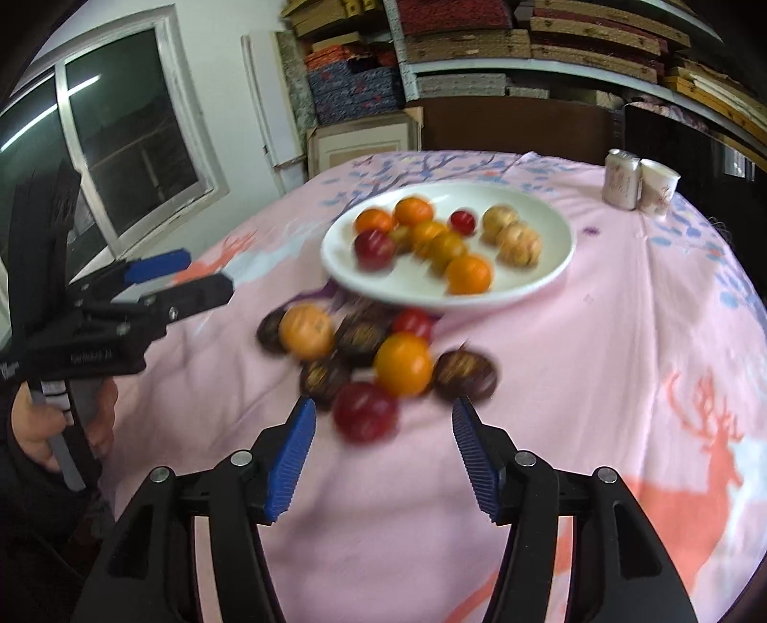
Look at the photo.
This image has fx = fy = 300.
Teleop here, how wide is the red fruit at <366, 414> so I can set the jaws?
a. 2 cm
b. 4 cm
b
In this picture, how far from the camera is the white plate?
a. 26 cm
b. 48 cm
a
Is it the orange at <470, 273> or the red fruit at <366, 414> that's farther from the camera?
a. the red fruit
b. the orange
b
